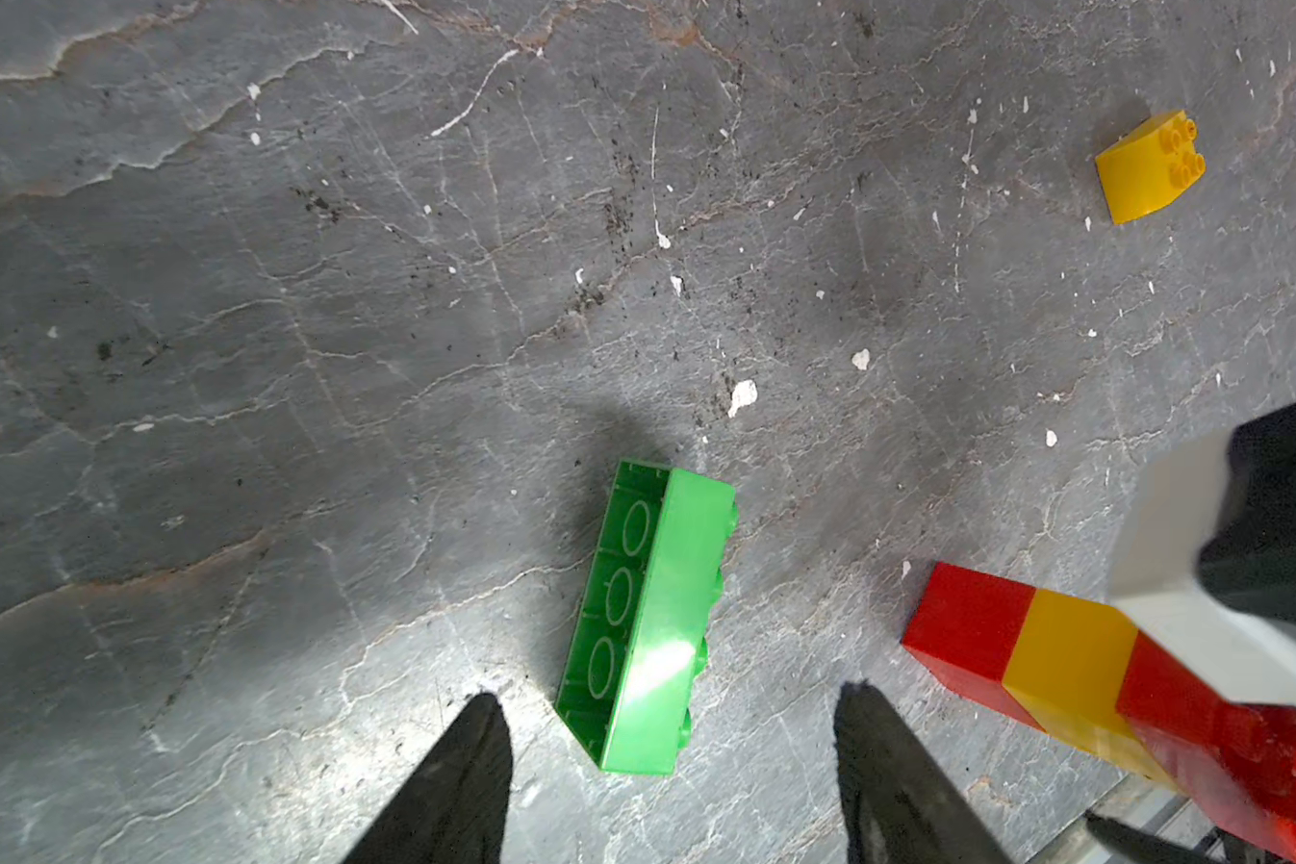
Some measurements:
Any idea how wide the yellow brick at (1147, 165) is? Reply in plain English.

Side to side, the width of the yellow brick at (1147, 165) is about 1.9 inches.

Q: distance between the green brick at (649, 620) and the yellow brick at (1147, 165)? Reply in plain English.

Going straight from the green brick at (649, 620) to the yellow brick at (1147, 165) covers 11.7 inches.

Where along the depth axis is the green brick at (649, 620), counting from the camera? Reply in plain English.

Relative to the camera, the green brick at (649, 620) sits at a depth of 5.7 inches.

